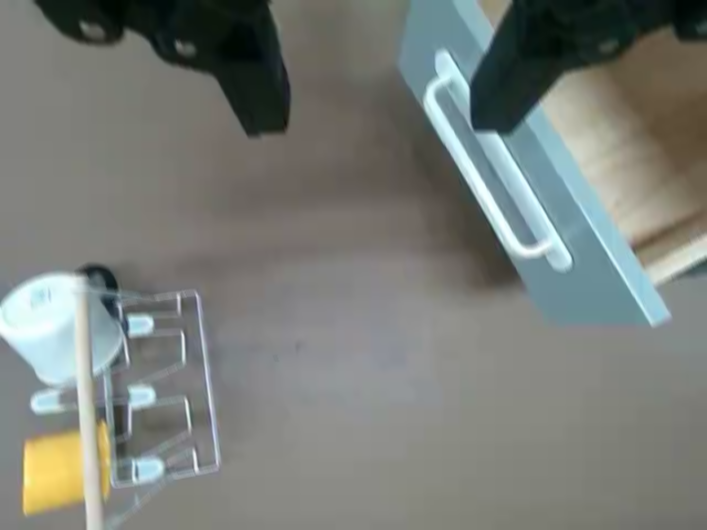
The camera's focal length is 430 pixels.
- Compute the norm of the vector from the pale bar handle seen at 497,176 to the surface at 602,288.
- Straight line: 4.8 inches.
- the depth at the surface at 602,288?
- The camera is 12.3 inches from the surface at 602,288.
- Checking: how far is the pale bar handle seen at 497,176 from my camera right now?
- The camera is 14.2 inches from the pale bar handle seen at 497,176.
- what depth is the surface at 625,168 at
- It's about 17.2 inches away.
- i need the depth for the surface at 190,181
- It's about 23.8 inches away.
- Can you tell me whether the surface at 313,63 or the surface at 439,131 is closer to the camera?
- The nearer one is the surface at 439,131.
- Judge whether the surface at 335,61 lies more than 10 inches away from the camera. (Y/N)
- Y
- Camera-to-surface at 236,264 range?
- I'd estimate 23.1 inches.
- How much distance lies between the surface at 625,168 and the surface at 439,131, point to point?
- About 8.9 inches apart.
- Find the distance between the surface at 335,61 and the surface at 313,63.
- 1.3 inches
